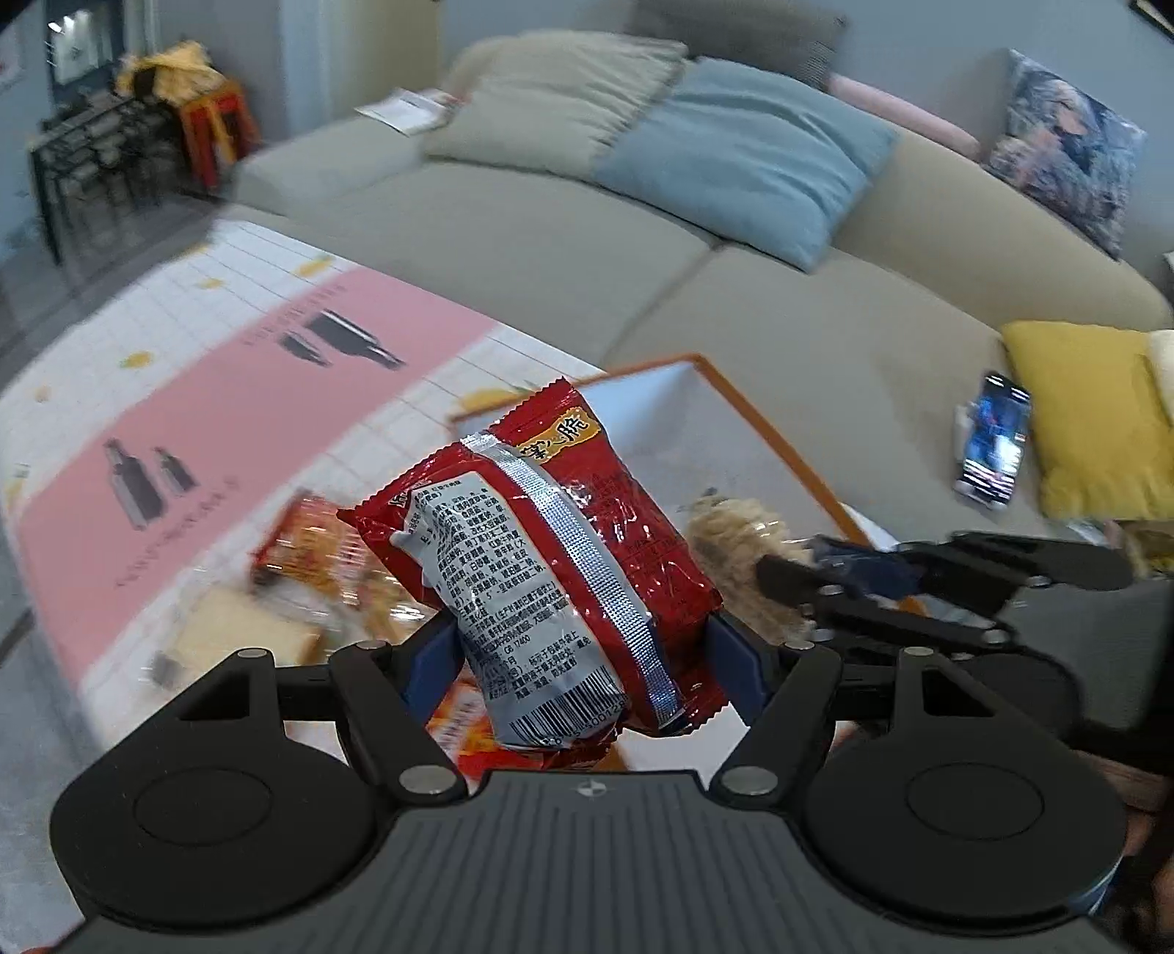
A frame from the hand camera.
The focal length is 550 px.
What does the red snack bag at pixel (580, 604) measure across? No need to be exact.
Roughly 6 centimetres

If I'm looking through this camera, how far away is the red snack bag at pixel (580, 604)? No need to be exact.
Roughly 13 centimetres

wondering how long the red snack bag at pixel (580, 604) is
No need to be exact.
Roughly 9 centimetres

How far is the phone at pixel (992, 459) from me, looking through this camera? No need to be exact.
Roughly 49 centimetres

